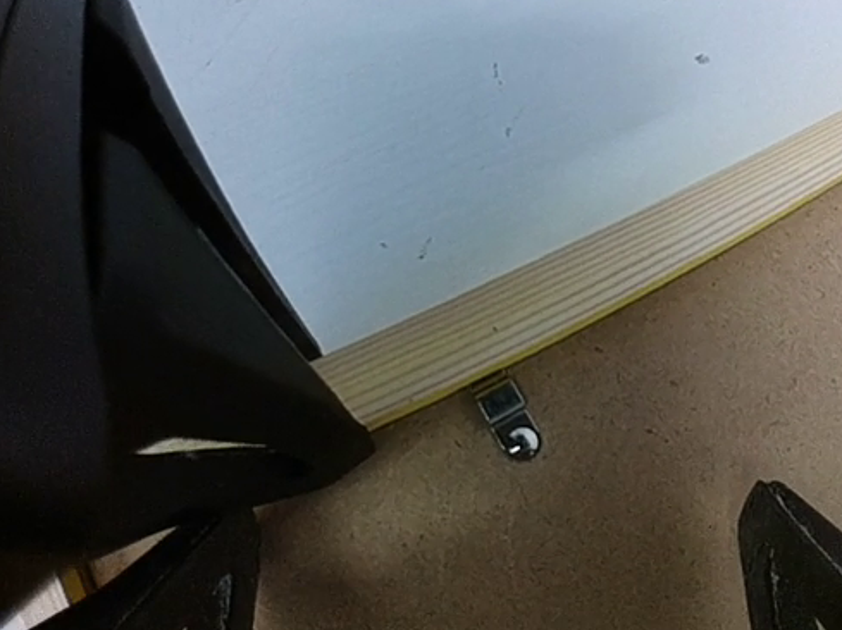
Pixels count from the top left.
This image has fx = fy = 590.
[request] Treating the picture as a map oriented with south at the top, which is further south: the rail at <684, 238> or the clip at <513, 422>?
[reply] the rail
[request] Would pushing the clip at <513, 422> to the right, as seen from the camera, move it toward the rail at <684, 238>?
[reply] yes
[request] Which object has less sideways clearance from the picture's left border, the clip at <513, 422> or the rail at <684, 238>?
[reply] the clip
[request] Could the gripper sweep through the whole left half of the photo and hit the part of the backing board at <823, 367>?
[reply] no
